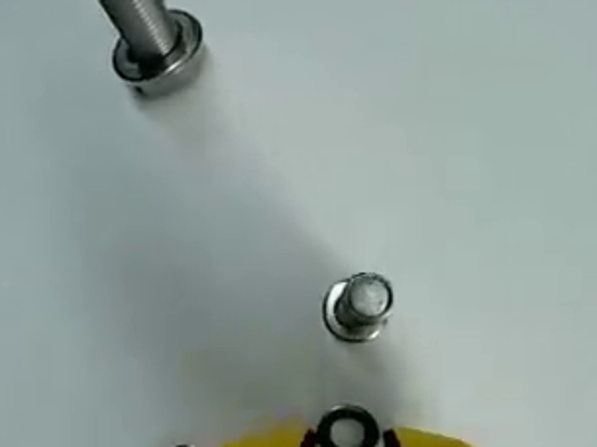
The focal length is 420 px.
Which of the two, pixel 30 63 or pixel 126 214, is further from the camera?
pixel 30 63

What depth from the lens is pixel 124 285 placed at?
0.446 feet

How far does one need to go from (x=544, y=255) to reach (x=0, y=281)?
213 mm

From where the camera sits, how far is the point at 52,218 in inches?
5.75

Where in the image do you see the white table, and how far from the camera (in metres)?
(558,138), 0.136 metres

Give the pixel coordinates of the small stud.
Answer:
(356, 306)

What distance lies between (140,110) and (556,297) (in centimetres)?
17.1

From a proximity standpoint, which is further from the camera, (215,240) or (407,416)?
(215,240)

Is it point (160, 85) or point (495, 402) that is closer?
point (495, 402)

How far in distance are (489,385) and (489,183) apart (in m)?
0.069

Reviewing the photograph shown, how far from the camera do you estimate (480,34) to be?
5.93 inches

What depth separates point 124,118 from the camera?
0.154 m

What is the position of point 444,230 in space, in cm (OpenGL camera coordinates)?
(4.8, -0.2, -13.1)

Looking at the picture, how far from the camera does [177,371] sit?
0.415ft

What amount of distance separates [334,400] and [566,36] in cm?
18.5

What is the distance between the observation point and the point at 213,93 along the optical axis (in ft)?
0.500

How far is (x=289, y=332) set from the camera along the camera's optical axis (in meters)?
0.127

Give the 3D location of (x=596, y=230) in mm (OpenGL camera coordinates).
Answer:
(110, -1, -125)

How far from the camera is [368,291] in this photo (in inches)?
2.79

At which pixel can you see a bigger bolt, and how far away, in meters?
(144, 6), 0.118 meters
